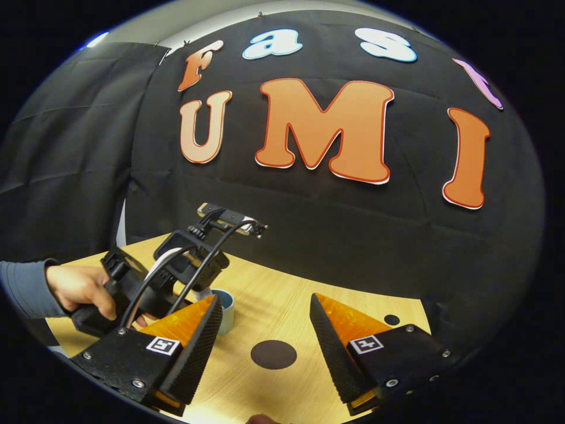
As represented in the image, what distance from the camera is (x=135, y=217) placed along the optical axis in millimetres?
706

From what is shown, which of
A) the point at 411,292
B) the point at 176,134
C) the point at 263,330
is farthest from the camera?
the point at 176,134

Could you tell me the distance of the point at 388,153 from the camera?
1.237 ft

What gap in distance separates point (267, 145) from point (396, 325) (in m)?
0.706

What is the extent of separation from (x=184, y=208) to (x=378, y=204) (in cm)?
72.5

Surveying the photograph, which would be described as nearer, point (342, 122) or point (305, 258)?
point (342, 122)

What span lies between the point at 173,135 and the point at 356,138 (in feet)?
2.308

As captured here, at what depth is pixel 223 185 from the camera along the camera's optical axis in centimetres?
60.4

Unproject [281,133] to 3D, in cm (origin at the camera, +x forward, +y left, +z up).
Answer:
(46.9, -0.2, 24.1)

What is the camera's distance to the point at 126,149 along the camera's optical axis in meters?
0.591

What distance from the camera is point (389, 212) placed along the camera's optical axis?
1.381ft

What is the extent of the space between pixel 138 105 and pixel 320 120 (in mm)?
828

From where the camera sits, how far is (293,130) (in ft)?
1.483

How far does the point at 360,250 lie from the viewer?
1.584ft

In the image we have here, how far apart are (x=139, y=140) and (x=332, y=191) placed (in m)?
0.841

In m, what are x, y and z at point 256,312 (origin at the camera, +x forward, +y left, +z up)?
(0.428, 0.063, -0.303)

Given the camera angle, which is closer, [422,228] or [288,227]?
[422,228]

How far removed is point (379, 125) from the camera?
1.177 feet

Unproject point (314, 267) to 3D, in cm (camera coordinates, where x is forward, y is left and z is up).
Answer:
(55.8, -10.3, -19.3)

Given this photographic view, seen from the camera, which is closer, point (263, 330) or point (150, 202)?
point (263, 330)

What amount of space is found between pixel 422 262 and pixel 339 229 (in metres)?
0.283

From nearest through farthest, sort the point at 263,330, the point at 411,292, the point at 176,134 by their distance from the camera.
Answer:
the point at 263,330, the point at 411,292, the point at 176,134

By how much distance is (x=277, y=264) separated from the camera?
0.613m
